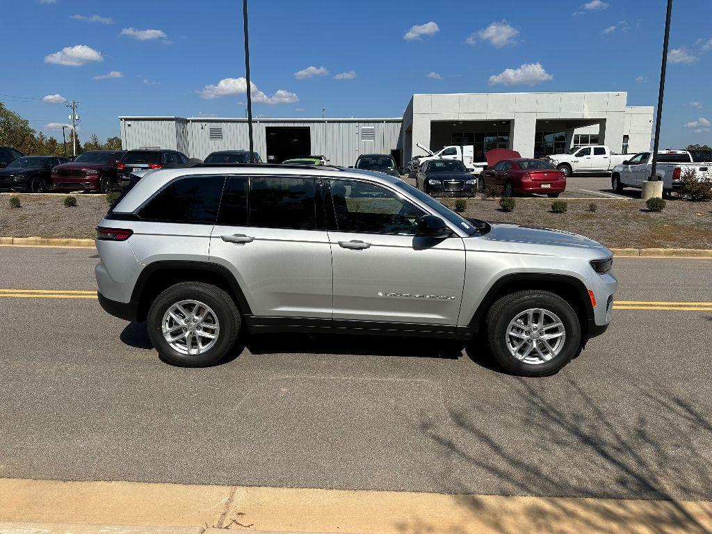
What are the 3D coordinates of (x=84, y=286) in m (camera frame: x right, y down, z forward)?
(-4.09, 0.30, 8.27)

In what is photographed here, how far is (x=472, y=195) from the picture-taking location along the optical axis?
19.6 m

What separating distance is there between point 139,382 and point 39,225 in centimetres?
1295

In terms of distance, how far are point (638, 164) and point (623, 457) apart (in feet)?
69.9

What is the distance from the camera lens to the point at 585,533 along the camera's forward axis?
109 inches

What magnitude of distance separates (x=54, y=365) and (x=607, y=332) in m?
5.74

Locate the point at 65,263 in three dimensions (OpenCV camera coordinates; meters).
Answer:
(-5.56, -0.07, 10.52)

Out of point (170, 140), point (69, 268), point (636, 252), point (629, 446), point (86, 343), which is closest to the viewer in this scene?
point (629, 446)

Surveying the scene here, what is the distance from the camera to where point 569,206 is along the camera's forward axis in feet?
56.8

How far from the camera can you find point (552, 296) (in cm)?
475

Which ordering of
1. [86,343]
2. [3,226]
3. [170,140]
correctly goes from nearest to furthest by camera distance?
[86,343] → [3,226] → [170,140]

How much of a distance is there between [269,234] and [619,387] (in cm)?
326

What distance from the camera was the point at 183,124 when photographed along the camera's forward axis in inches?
1907

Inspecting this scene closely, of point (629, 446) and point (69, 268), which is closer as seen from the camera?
point (629, 446)

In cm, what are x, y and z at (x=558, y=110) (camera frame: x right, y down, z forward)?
(1541, -1192, 4172)

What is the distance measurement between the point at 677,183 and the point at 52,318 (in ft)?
64.1

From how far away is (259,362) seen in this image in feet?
17.0

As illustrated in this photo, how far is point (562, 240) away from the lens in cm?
499

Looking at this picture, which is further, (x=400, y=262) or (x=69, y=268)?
(x=69, y=268)

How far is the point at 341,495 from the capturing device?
3111 mm

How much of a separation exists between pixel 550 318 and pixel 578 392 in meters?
0.66

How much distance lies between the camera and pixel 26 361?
5.17m

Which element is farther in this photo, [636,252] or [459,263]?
[636,252]
